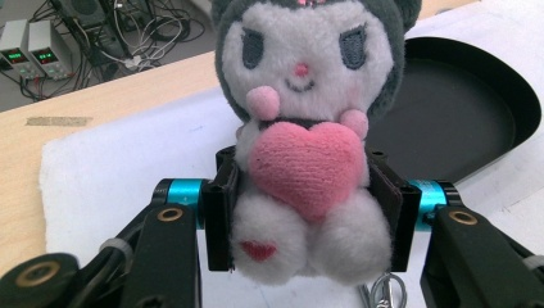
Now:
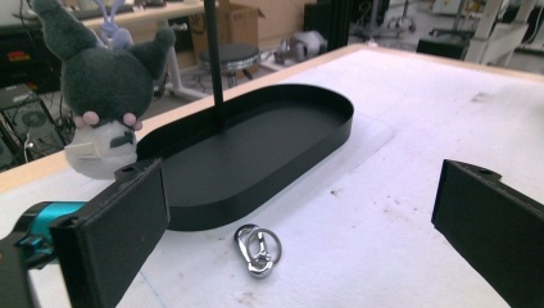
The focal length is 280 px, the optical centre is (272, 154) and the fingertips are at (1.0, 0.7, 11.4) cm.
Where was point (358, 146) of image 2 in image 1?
[523, 169]
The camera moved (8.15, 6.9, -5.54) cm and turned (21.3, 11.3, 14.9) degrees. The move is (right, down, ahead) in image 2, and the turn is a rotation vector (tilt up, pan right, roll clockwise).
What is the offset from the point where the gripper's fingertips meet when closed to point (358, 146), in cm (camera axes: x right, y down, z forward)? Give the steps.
In image 1: (523, 169)
Lens distortion: small
Without the rotation = (523, 169) rotated by (-21.3, -11.3, -14.9) degrees = (455, 214)
Disparity in x = 455 − 358 = 97 px
Pixels from centre = 455 − 272 = 183 px
Depth = (focal length × move right − pixels from centre × move ahead) / disparity = (280 × 8.15 − 183 × (-5.54)) / 97 = (2282 − (-1013.82)) / 97 = 3295.82 / 97 = 34.0 cm
Right of the camera = (x − centre x) × depth / focal length = (358 − 272) × 34.0 / 280 = 10.4 cm
Down from the camera = (y − centre y) × depth / focal length = (146 − 154) × 34.0 / 280 = -1.0 cm
From the fingertips = (right, down, depth) − fingertips = (10.4, -1.0, 34.0) − (1.0, 0.7, 11.4) = (9.4, -1.7, 22.6) cm
Would the fingertips close on that exact spot? no
